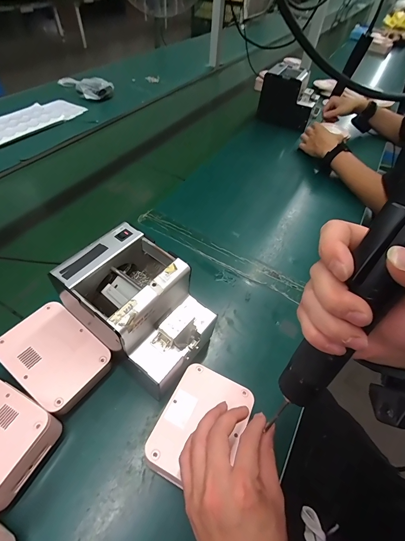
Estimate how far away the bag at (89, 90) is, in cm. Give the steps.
Edge pixels: (58, 83), (113, 84)
Real size ≈ 20.6 cm
Apparent size = sqrt((113 - 58)^2 + (84 - 83)^2) = 55 px
Focal length ≈ 280 px
Depth = focal length * real size / apparent size = 280 * 20.6 / 55 = 104.9 cm
